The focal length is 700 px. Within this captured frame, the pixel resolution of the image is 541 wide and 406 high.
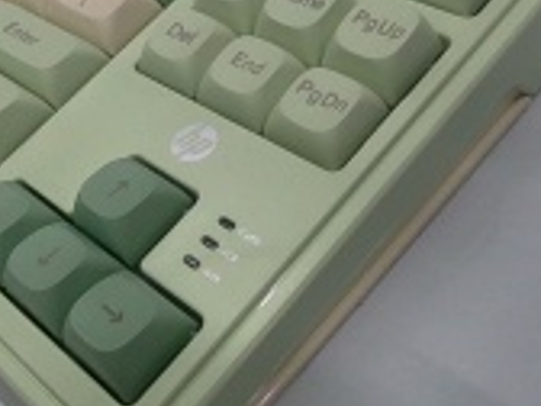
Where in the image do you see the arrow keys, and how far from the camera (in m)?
(72, 252), 0.125 m

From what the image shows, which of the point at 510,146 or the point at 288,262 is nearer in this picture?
the point at 288,262

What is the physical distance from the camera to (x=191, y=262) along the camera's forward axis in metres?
0.127

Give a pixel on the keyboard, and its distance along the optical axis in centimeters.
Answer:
[152, 62], 15.5 centimeters

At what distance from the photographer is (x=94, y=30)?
0.537 ft

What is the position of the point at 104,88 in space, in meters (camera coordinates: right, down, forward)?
(-0.038, -0.026, 0.157)

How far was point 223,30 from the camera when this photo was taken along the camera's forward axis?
152mm

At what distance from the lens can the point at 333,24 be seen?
0.476 ft

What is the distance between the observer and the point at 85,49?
0.526 ft

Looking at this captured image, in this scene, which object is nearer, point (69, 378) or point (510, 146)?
point (69, 378)

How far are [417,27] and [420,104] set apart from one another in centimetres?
1.5

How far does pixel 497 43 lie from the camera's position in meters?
0.145

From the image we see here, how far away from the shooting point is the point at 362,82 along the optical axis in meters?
0.140

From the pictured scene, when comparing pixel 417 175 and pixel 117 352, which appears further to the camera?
pixel 417 175

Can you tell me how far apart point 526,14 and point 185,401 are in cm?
10.2

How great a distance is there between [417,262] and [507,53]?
0.151ft

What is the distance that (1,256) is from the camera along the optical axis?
5.06 inches

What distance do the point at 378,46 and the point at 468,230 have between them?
0.141ft

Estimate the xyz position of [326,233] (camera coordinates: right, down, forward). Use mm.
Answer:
(10, 5, 128)
